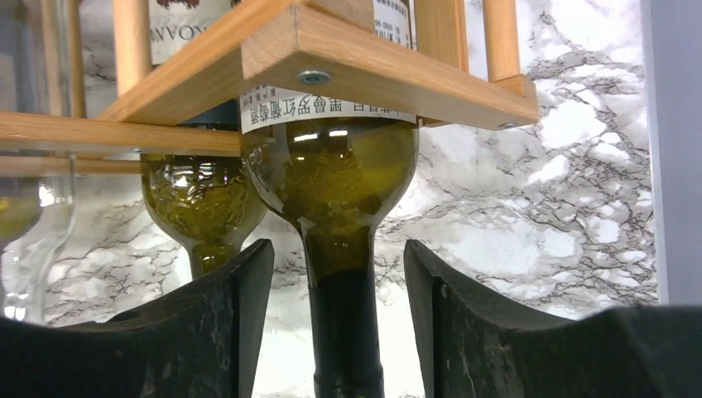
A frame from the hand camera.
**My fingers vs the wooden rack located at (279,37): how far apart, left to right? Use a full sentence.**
The lateral offset of the wooden rack from the gripper fingertips is 8 mm to the left.

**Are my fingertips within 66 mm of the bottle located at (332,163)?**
yes

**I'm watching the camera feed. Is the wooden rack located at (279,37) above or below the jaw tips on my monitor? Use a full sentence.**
The wooden rack located at (279,37) appears above the jaw tips in the photo.

